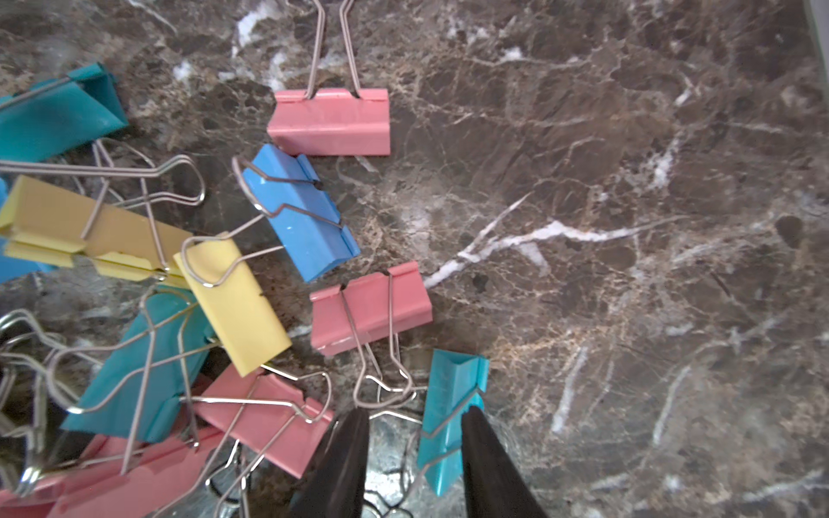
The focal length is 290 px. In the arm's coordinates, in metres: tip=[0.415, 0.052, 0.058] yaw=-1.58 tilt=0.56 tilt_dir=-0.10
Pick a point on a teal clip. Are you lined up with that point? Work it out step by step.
Teal clip: pixel (450, 417)
Going straight down, the gripper lands at: (408, 381)
Offset right in the picture ≈ 0.018 m
Offset up in the picture ≈ -0.010 m
Picture right, in the arm's axes = (cos(yaw), sin(yaw)) = (cos(-1.58), sin(-1.58)) = (-0.009, -1.000)
Picture up, in the arm's axes = (-sin(yaw), cos(yaw)) = (1.000, -0.009)
Move = offset right * picture right + offset up * picture up = 0.018 * (-0.009, -1.000) + (-0.010) * (1.000, -0.009) = (-0.010, -0.018) m
Goal = tip + move = (0.415, 0.052) + (-0.010, -0.018) = (0.405, 0.034) m
Length of the move = sqrt((-0.010)^2 + (-0.018)^2) = 0.021 m
Lined up (within 0.02 m)? 0.021 >= 0.02, so no
